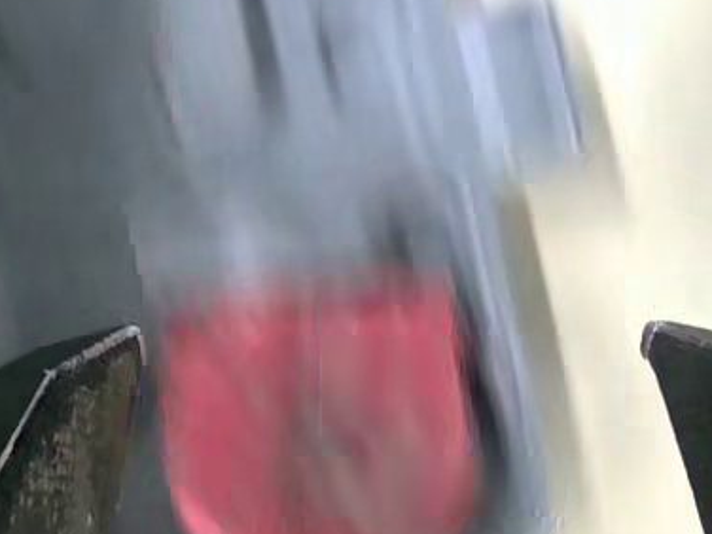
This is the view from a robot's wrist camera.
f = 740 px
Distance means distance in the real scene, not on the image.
Query: dist point (x=406, y=213) to point (x=606, y=173)?
Result: Approx. 51 millimetres.
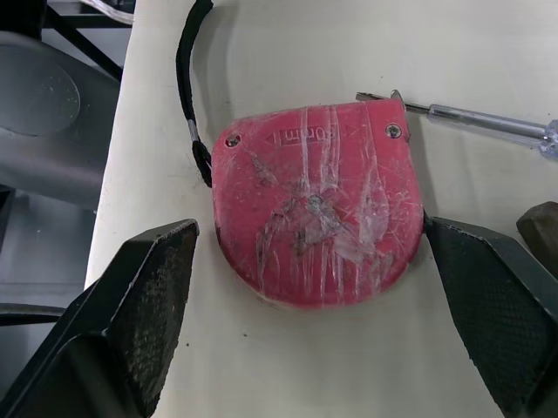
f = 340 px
Query: dist point (x=404, y=252) to point (x=481, y=169)?
Result: Approx. 51 millimetres.
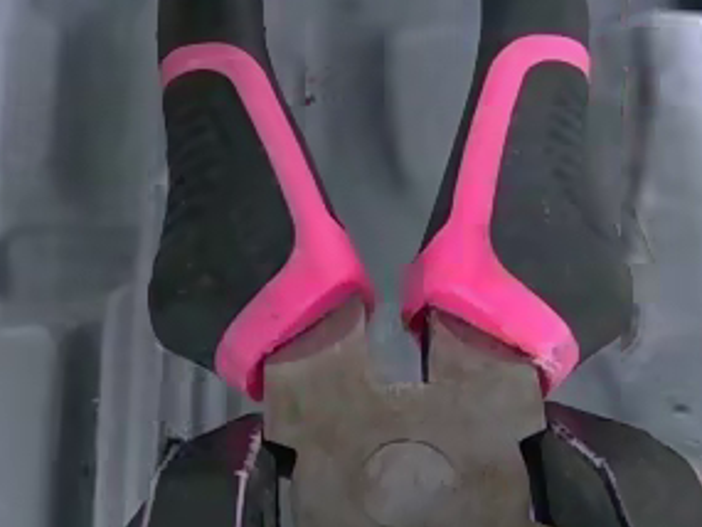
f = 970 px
Query: dist point (x=309, y=57) to point (x=215, y=173)?
Result: Approx. 75 millimetres.
